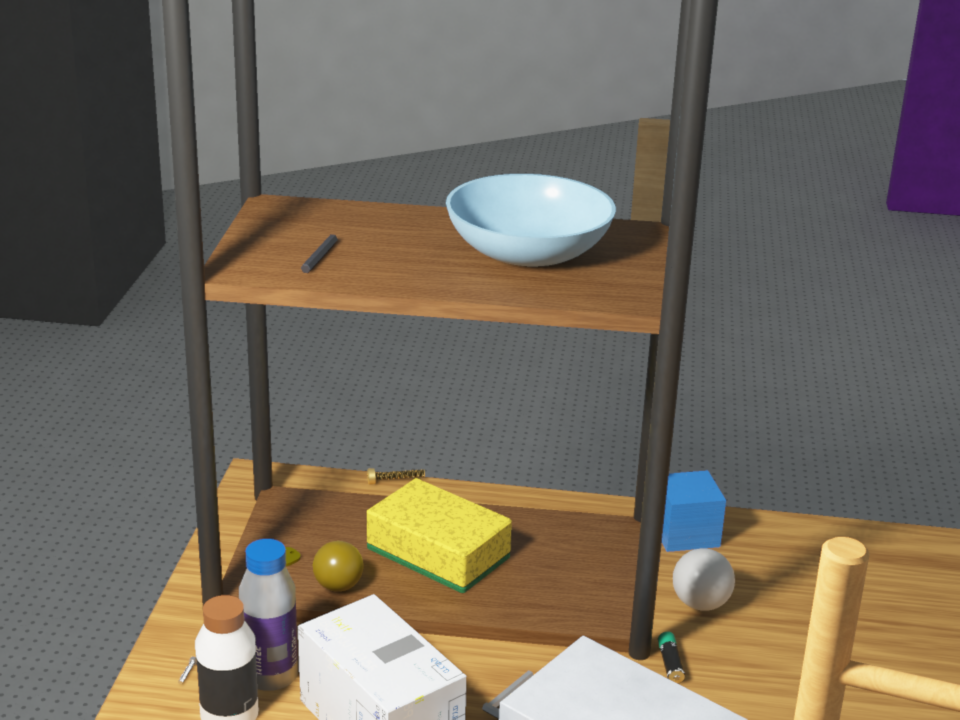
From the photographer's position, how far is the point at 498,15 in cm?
467.8

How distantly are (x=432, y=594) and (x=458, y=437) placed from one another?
193.1cm

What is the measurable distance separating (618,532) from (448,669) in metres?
0.317

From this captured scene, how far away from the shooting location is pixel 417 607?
4.204 ft

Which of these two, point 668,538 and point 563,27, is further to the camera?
point 563,27

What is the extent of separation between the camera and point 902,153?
4.356 metres

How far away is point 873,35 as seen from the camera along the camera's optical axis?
5427 millimetres

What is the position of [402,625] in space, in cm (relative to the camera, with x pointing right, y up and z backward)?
(-5.9, -20.2, -116.2)

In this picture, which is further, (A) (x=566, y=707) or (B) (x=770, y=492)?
(B) (x=770, y=492)

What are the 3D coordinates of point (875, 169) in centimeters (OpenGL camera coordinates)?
(122.9, 59.2, -474.3)

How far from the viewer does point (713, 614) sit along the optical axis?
4.290 feet

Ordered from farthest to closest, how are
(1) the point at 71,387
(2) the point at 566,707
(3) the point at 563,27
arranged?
(3) the point at 563,27, (1) the point at 71,387, (2) the point at 566,707

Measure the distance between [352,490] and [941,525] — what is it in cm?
184.9

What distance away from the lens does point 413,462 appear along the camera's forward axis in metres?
3.134

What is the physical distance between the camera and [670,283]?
3.585ft

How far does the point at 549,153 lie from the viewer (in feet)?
15.681

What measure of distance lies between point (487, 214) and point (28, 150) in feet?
8.046

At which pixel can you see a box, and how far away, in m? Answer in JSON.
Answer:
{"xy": [375, 668], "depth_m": 1.116}
